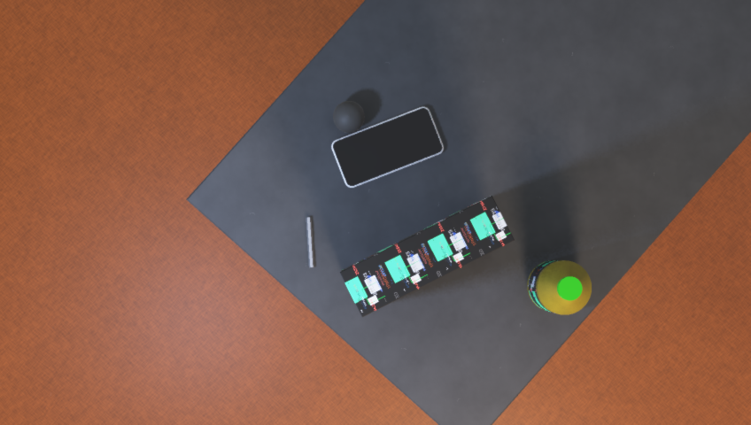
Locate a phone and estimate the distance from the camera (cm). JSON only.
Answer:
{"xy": [387, 147], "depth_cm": 199.5}

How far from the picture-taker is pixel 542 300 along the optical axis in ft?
6.182

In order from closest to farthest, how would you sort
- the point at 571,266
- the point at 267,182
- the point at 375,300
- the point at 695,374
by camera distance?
the point at 375,300 → the point at 571,266 → the point at 267,182 → the point at 695,374

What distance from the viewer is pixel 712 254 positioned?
2.939m

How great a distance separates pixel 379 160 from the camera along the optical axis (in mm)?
1995

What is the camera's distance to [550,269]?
188.1 centimetres

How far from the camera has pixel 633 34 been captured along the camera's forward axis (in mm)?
2013

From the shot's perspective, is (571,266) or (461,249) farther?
(571,266)

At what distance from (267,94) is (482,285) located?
1058mm

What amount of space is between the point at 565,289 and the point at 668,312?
1.154 metres

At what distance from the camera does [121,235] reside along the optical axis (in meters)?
2.924

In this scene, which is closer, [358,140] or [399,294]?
[399,294]

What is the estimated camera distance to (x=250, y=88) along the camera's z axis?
2936 millimetres

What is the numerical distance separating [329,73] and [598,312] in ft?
3.692

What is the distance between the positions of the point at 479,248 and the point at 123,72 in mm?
1402

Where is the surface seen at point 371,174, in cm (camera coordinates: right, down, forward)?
(-0.5, -5.1, 199.4)

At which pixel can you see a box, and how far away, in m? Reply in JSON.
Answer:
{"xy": [426, 256], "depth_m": 1.719}

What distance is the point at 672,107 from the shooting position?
79.15 inches

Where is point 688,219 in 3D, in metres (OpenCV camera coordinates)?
(0.625, 0.013, 2.940)
